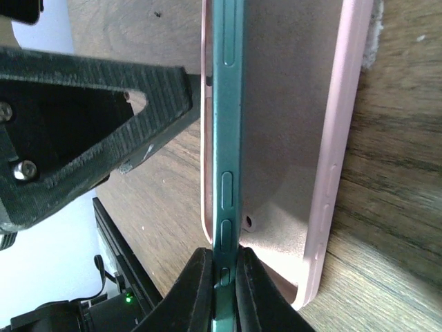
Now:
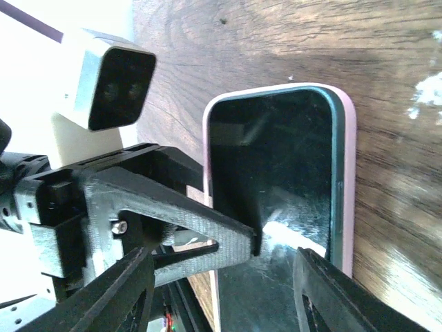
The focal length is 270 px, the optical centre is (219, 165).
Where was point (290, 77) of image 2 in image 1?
hidden
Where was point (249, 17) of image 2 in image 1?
[181, 5]
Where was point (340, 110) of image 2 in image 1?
moved
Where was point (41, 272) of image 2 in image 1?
out of view
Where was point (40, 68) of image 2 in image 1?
out of view
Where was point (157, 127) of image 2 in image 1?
hidden
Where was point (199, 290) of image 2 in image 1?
hidden
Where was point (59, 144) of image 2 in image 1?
out of view
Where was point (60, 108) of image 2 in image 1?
out of view
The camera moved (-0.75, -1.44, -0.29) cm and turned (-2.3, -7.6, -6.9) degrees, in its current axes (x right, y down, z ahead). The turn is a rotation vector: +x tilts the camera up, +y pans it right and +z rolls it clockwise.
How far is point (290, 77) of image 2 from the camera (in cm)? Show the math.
In image 1: hidden, so can't triangulate
Estimated depth ~ 13.2 cm
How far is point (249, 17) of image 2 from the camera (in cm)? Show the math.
In image 1: (181, 5)
Lens distortion: small
Without the rotation = (181, 5) rotated by (2.3, 7.6, 6.9) degrees = (237, -10)
Disparity in y = -10 - 17 = -27 px
Pixels from centre = -10 - 165 = -175 px
Depth = (focal length * move down - pixels from centre * move ahead) / disparity = (270 * (-1.44) - (-175) * (-0.29)) / (-27) = (-388.8 - 50.75) / (-27) = -439.55 / (-27) = 16.3 cm
